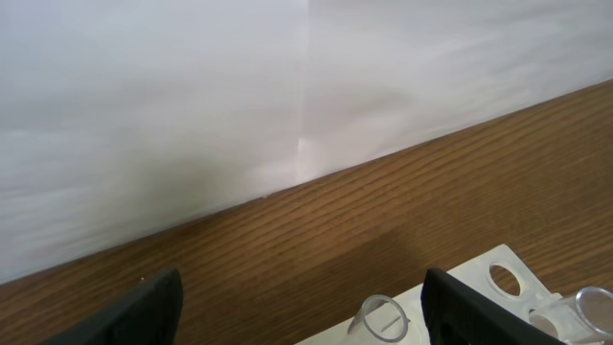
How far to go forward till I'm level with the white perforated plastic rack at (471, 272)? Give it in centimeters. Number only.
4.8
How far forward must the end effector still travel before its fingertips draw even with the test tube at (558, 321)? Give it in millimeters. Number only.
29
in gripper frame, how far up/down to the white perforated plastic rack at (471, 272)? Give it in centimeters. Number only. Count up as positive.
-3.5
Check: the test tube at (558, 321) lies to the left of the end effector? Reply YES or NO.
NO
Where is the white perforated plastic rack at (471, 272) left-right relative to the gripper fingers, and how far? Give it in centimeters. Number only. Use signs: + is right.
8.1
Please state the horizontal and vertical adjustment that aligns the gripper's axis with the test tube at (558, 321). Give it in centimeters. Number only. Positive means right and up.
[11.2, -4.4]
